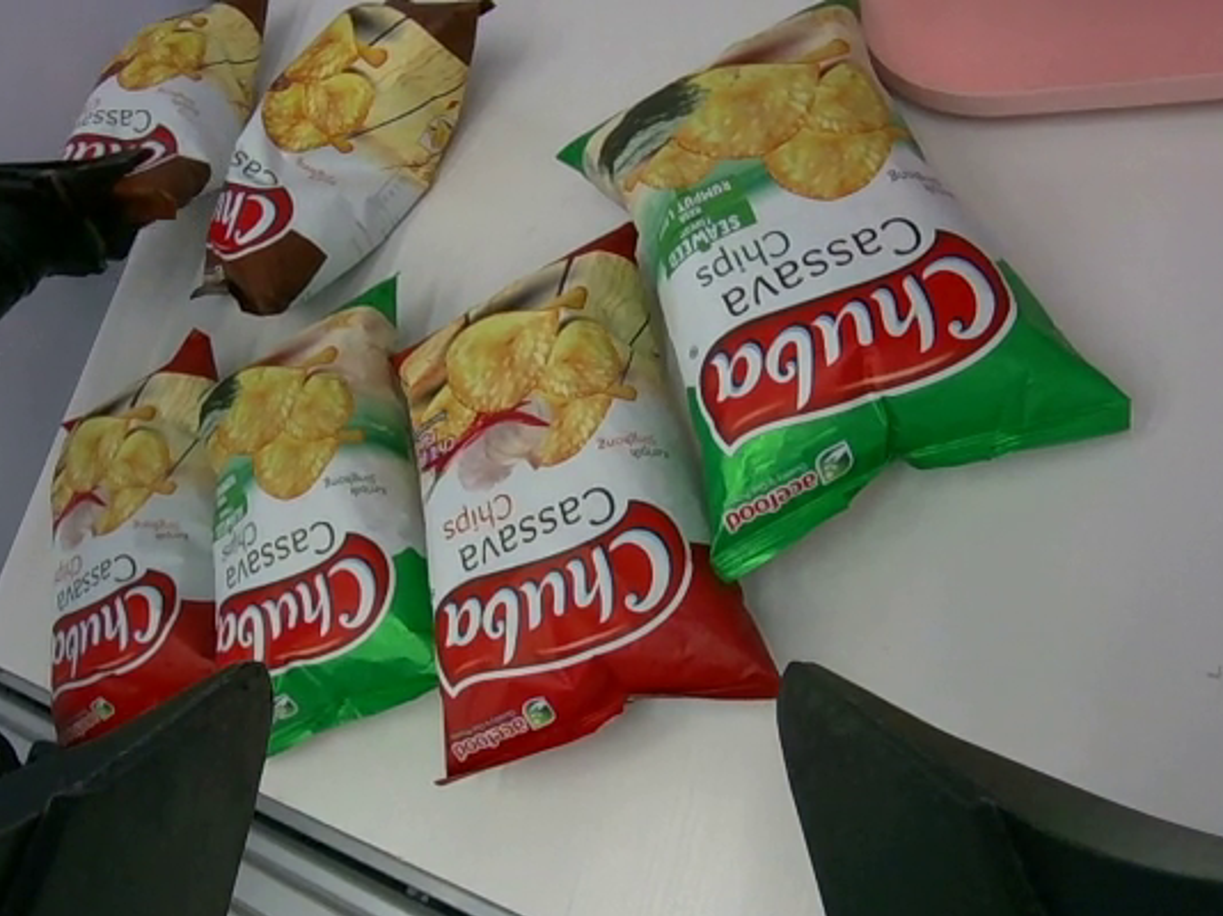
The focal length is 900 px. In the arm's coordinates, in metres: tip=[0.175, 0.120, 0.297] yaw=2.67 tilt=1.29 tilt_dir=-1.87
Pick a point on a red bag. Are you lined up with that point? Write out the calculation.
Red bag: pixel (580, 601)
Going straight down, the gripper lands at: (873, 812)
Gap right in the picture ≈ -0.102 m
Gap up in the picture ≈ 0.093 m
Picture right, in the arm's axes = (cos(yaw), sin(yaw)) = (cos(2.67), sin(2.67)) = (-0.891, 0.454)
Picture up, in the arm's axes = (-sin(yaw), cos(yaw)) = (-0.454, -0.891)
Move = gap right × picture right + gap up × picture up = -0.102 × (-0.891, 0.454) + 0.093 × (-0.454, -0.891) = (0.049, -0.129) m
New position = tip + move = (0.175, 0.120) + (0.049, -0.129) = (0.224, -0.009) m
Distance to move = √(0.049² + (-0.129)²) = 0.138 m
Lined up (within 0.02 m)? 0.138 ≥ 0.02, so no
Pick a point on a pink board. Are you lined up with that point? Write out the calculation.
Pink board: pixel (951, 56)
Going straight down, the gripper lands at: (873, 812)
Gap right in the picture ≈ 0.092 m
Gap up in the picture ≈ 0.348 m
Picture right, in the arm's axes = (cos(yaw), sin(yaw)) = (cos(2.67), sin(2.67)) = (-0.891, 0.454)
Picture up, in the arm's axes = (-sin(yaw), cos(yaw)) = (-0.454, -0.891)
Move = gap right × picture right + gap up × picture up = 0.092 × (-0.891, 0.454) + 0.348 × (-0.454, -0.891) = (-0.240, -0.268) m
New position = tip + move = (0.175, 0.120) + (-0.240, -0.268) = (-0.065, -0.148) m
Distance to move = √((-0.240)² + (-0.268)²) = 0.360 m
Lined up (within 0.02 m)? 0.360 ≥ 0.02, so no
